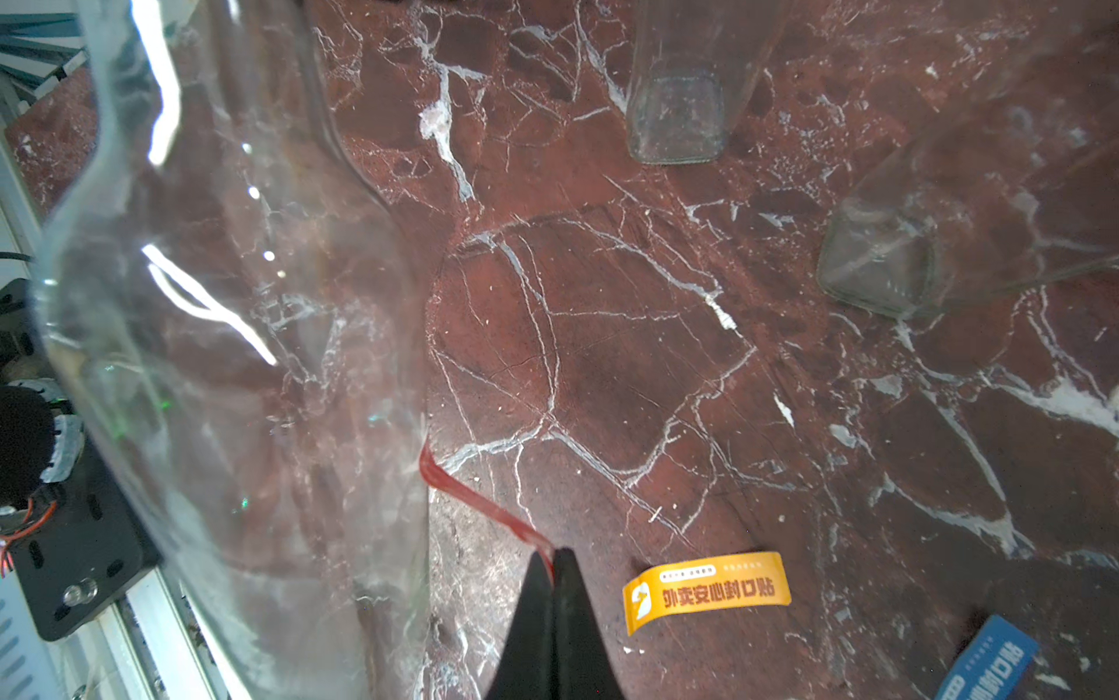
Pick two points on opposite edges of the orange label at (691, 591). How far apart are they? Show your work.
True size ≈ 7.5 cm
Edge pixels: (624, 604), (785, 573)
Size in pixels = √((785 - 624)² + (604 - 573)²) = 164 px
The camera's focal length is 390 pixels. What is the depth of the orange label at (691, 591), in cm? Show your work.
Depth = focal length × true size / size in pixels = 390 × 7.5 / 164 = 17.8 cm
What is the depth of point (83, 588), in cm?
21.5
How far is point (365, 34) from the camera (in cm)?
26.0
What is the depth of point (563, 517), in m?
0.200
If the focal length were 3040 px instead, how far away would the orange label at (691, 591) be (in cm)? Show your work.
Depth = focal length × true size / size in pixels = 3040 × 7.5 / 164 = 139.0 cm
